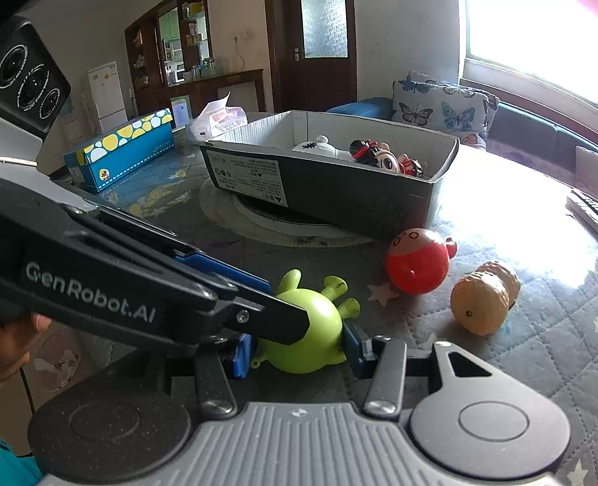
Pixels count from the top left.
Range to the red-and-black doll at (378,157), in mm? About 269 mm
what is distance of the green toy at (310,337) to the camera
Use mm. About 123 mm
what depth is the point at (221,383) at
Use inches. About 2.6 in
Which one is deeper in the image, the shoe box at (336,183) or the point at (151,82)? The point at (151,82)
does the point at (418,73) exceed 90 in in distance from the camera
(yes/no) No
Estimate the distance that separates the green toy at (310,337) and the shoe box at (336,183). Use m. About 0.160 m
